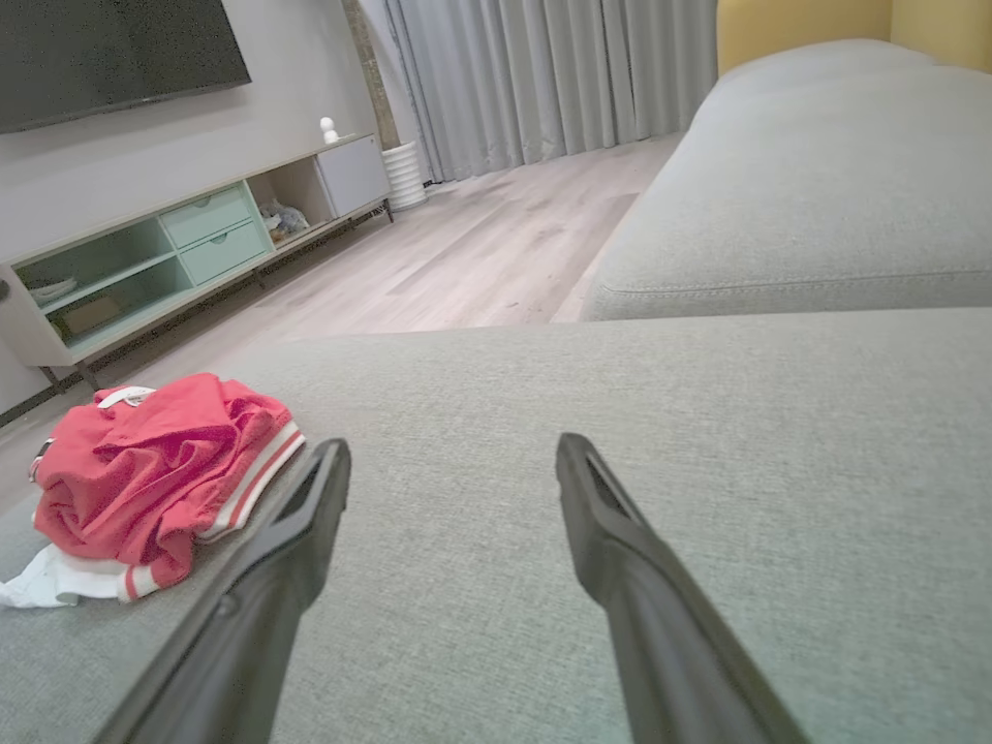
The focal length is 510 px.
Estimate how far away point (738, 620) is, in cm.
14.9
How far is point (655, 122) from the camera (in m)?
3.00
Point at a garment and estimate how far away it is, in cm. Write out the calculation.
Position in the image: (161, 461)
Edges: (54, 606), (219, 381)
Size in pixels = √((219 − 54)² + (606 − 381)²) = 279 px
Actual size ≈ 15.2 cm
Depth = focal length × actual size ÷ size in pixels = 510 × 15.2 ÷ 279 = 27.8 cm
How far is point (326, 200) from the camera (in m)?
2.53
